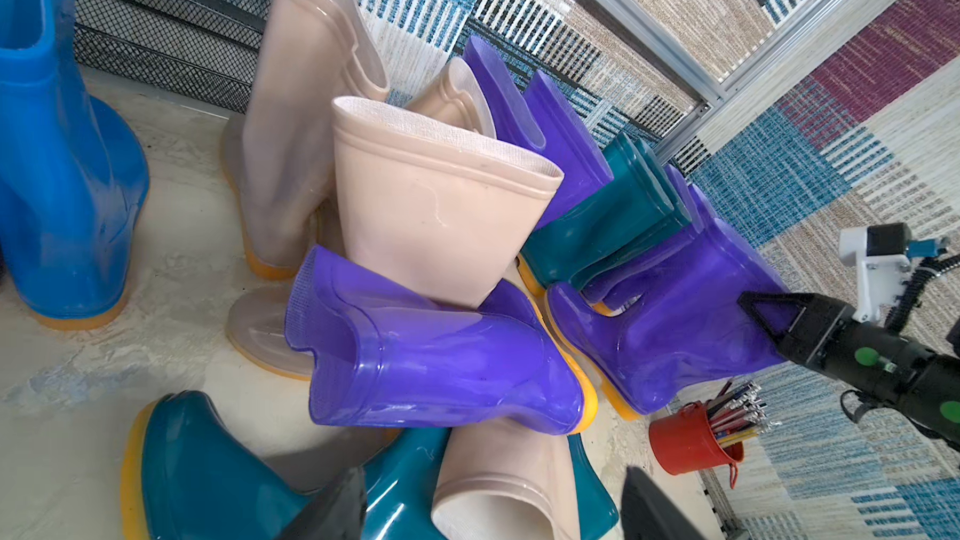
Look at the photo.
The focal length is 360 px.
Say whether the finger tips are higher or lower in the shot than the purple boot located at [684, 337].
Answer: lower
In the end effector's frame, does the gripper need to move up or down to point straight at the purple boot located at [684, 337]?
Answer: down
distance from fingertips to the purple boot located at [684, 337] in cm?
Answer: 45
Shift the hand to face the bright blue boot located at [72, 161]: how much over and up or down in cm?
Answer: 22 to the left; 6 up
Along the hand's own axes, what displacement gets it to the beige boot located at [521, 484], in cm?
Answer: 2 to the right; 18 down; 13 forward
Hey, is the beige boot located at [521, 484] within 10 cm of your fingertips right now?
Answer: no
